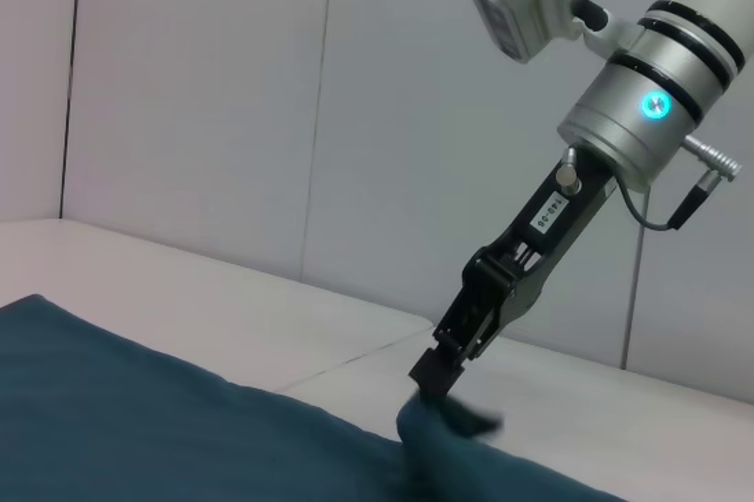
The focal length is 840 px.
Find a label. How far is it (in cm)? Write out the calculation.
Pixel: (557, 202)
Edge pixels: (536, 229), (562, 195)
Apparent size = sqrt((562 - 536)**2 + (229 - 195)**2) = 43 px
Real size ~ 2.5 cm
Distance = focal length * real size / apparent size = 840 * 2.5 / 43 = 48.8 cm
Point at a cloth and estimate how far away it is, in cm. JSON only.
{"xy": [108, 420], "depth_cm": 54.7}
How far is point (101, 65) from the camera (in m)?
1.102
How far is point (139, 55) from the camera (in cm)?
107.5
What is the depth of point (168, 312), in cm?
79.9
